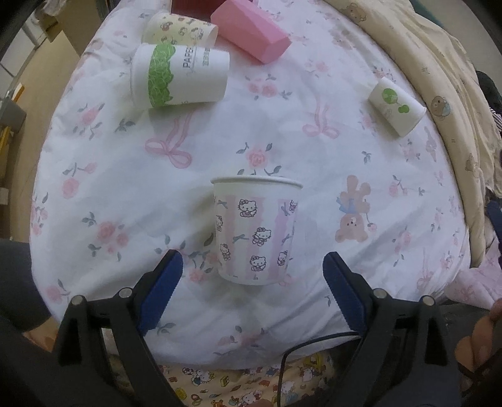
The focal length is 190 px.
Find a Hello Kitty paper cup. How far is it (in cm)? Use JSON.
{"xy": [255, 209], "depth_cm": 11.5}
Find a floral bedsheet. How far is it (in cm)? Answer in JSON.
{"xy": [122, 193], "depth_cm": 14.4}
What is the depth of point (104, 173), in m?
0.141
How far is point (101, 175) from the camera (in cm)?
13.9
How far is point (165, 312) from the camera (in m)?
0.135
